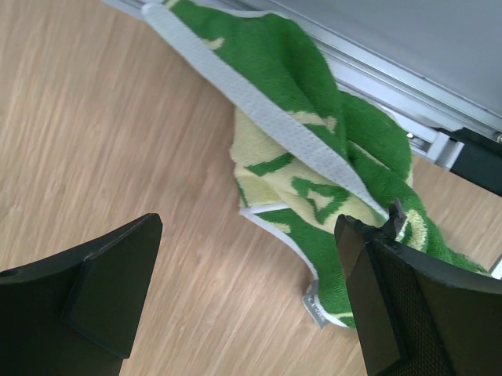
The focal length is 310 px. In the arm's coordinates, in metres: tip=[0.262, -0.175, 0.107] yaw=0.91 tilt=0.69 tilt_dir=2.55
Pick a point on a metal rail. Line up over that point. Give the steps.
Metal rail: pixel (408, 70)
Going straight down, the gripper lands at: (255, 193)
Gap right in the image ~ 0.127 m
Gap up in the image ~ 0.096 m
Image right, in the arm's axes = (cos(yaw), sin(yaw)) = (cos(0.91), sin(0.91)) = (0.614, 0.790)
Image up, in the arm's axes = (-sin(yaw), cos(yaw)) = (-0.790, 0.614)
Move = gap right * image right + gap up * image up = 0.127 * (0.614, 0.790) + 0.096 * (-0.790, 0.614) = (0.002, 0.159) m
New position = tip + move = (0.262, -0.175) + (0.002, 0.159) = (0.264, -0.016) m
Distance to move = sqrt(0.002**2 + 0.159**2) = 0.159 m
Lined up already (within 0.02 m)? 0.159 >= 0.02, so no
